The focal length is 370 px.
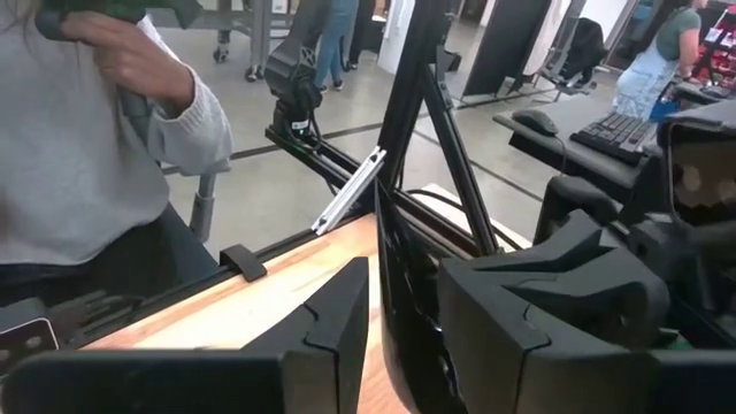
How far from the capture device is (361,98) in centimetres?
313.8

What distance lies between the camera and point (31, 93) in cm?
51.6

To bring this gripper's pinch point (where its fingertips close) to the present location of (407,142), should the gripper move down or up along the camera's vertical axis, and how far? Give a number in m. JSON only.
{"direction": "up", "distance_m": 0.109}

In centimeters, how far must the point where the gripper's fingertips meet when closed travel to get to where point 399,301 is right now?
3.1

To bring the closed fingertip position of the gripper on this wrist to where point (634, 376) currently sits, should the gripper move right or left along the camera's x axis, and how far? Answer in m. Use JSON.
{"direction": "right", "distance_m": 0.016}

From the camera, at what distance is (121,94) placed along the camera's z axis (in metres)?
0.602

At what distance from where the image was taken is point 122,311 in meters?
0.362

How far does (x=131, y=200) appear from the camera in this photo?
70.3cm

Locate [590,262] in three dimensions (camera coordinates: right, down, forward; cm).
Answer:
(8.5, 2.1, 14.4)

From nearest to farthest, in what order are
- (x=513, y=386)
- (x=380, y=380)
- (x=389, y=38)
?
(x=513, y=386), (x=380, y=380), (x=389, y=38)

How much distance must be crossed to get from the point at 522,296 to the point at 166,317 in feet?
1.156

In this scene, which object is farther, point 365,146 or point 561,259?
point 365,146

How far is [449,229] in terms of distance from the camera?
567 mm

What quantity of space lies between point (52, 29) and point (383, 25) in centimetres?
338.1

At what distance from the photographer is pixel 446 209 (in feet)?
2.056

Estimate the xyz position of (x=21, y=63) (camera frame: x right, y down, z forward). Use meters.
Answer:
(-0.465, -0.193, 0.498)

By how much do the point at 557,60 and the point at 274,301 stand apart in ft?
11.069

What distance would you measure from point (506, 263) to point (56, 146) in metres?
0.676

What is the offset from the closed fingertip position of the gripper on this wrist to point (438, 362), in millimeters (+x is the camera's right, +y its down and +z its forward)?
(14, 38, 27)

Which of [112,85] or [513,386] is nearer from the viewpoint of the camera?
[513,386]

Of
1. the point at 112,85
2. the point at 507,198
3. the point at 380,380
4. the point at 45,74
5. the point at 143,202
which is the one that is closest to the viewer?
the point at 380,380

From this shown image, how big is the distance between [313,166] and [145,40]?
30.8 centimetres

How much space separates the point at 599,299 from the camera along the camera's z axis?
0.431 feet

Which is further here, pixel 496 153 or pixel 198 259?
pixel 496 153

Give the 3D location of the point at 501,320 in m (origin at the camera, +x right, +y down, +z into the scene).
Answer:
(0.024, 0.020, 0.069)

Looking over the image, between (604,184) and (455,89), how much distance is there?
248.3cm

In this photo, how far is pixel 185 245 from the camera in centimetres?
80.0
